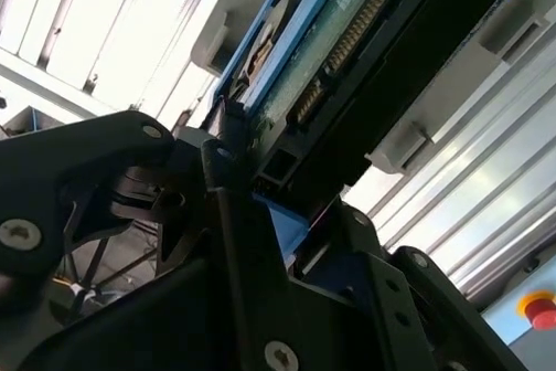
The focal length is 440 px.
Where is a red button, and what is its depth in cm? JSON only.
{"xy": [543, 313], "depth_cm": 40.4}
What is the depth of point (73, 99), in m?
0.368
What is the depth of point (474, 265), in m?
0.454
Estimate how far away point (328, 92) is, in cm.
10.6
